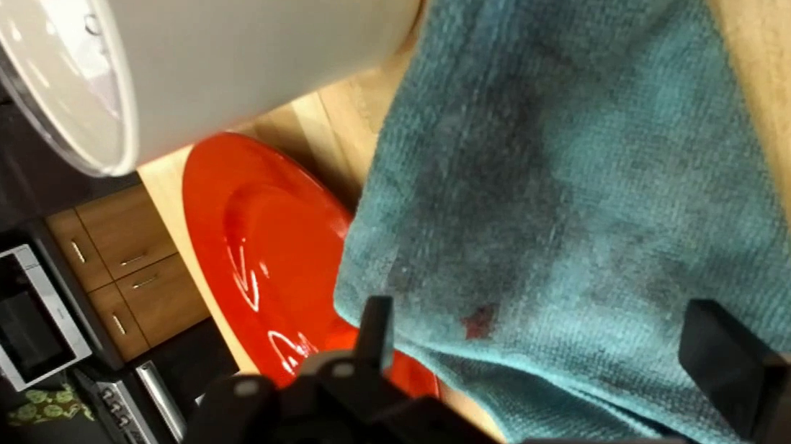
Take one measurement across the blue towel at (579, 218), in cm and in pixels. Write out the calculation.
Physical size ≈ 13.4 cm
Edges: (361, 202), (788, 234)
Size in the image = √((788 - 361)² + (234 - 202)²) = 428 px
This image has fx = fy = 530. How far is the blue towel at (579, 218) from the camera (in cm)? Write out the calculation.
Distance = focal length × physical size / size in the image = 530 × 13.4 / 428 = 16.6 cm
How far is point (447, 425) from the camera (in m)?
0.089
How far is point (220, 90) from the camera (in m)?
0.145
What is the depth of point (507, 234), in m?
0.166
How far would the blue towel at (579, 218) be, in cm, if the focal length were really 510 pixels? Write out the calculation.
Distance = focal length × physical size / size in the image = 510 × 13.4 / 428 = 16.0 cm
